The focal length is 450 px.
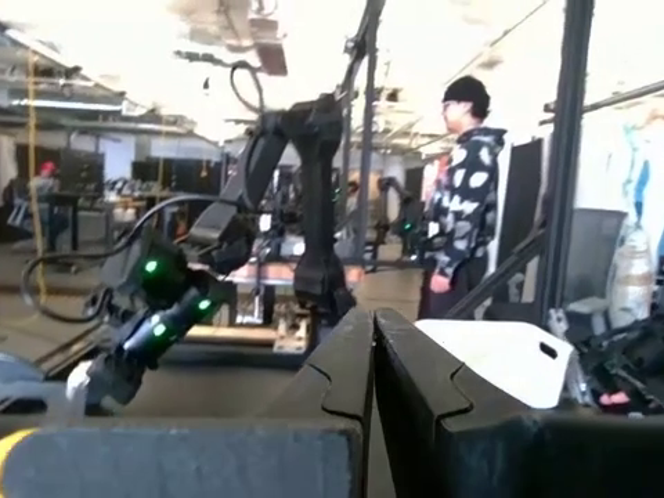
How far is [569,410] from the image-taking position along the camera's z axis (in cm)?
58.9

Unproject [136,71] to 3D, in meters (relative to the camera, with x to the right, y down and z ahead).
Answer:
(-2.118, -1.926, 4.850)

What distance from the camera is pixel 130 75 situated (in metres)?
4.839

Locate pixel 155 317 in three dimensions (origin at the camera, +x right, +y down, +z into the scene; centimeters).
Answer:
(-20.0, 7.8, 50.9)

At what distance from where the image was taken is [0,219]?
173.08 inches

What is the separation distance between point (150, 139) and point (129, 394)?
15.778 feet

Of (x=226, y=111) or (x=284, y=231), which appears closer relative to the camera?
(x=284, y=231)

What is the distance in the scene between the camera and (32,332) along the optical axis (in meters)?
3.153

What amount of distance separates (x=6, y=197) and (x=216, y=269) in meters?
4.969

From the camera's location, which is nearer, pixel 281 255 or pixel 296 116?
pixel 296 116

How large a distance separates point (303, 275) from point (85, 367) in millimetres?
331

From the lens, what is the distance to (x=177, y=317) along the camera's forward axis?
0.510 m

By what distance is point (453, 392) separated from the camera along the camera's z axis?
65 mm

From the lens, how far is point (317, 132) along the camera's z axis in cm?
64.9

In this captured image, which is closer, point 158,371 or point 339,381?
point 339,381

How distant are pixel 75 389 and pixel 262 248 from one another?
57.31 inches

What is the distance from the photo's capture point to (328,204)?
0.692m
